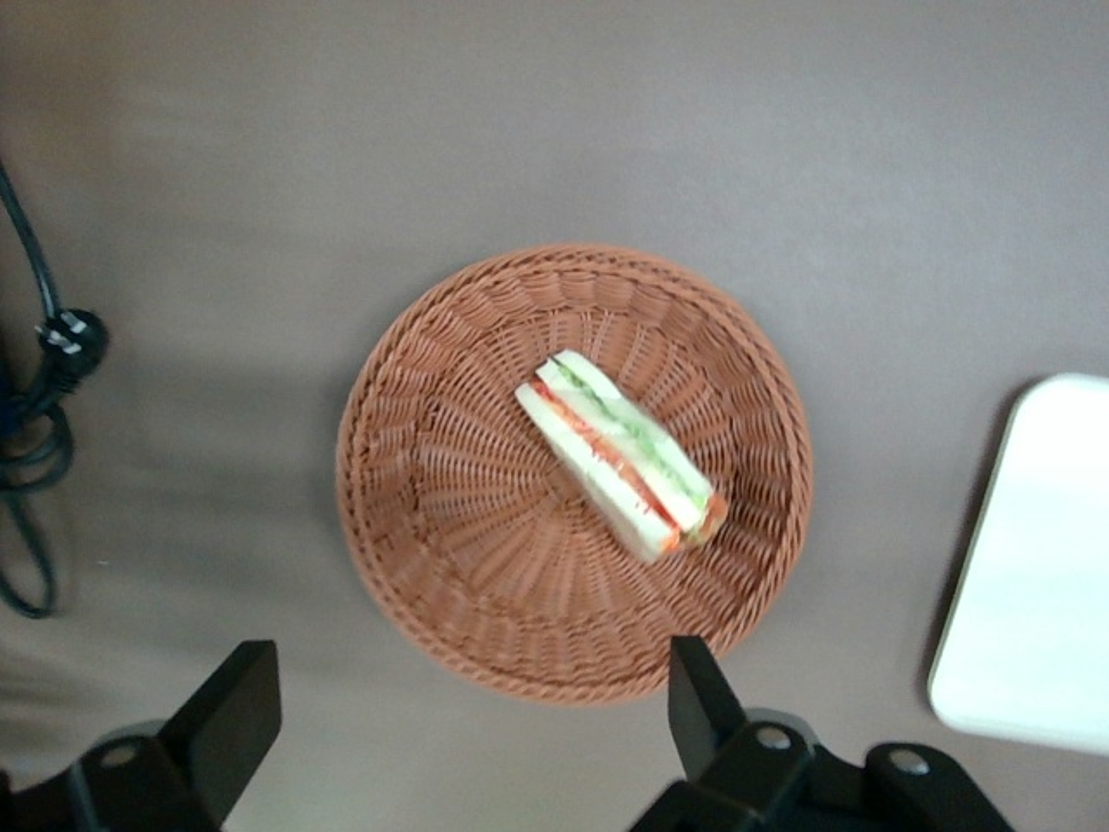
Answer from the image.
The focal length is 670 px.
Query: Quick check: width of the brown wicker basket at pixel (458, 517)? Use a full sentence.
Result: In reality, the brown wicker basket at pixel (458, 517) is 29.4 centimeters wide.
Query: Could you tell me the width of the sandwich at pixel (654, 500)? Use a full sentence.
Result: The breadth of the sandwich at pixel (654, 500) is about 5.6 centimeters.
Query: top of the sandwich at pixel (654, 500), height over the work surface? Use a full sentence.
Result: The top of the sandwich at pixel (654, 500) is 13.2 centimeters above the work surface.
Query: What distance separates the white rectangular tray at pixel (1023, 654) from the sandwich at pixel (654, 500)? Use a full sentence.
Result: As the crow flies, the white rectangular tray at pixel (1023, 654) to the sandwich at pixel (654, 500) is 34.8 centimeters.
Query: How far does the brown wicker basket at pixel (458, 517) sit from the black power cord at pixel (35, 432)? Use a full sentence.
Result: The black power cord at pixel (35, 432) and the brown wicker basket at pixel (458, 517) sit about 30.5 centimeters from each other.
